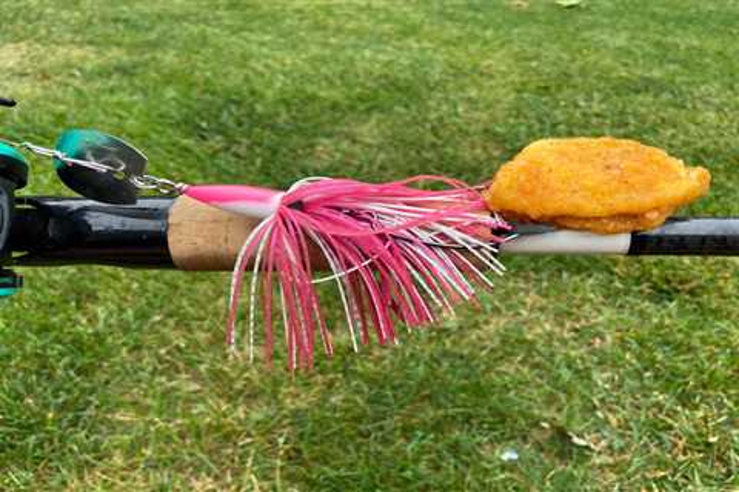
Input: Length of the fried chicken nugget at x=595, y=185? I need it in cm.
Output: approximately 7.6 cm
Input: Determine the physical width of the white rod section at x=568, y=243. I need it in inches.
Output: approximately 0.3 in
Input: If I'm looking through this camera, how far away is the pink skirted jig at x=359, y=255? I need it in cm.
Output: approximately 40.1 cm
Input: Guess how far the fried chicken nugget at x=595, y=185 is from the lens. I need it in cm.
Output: approximately 39.7 cm
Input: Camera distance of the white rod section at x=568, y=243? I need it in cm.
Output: approximately 40.3 cm
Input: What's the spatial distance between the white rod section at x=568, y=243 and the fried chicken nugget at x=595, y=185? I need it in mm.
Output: approximately 22 mm
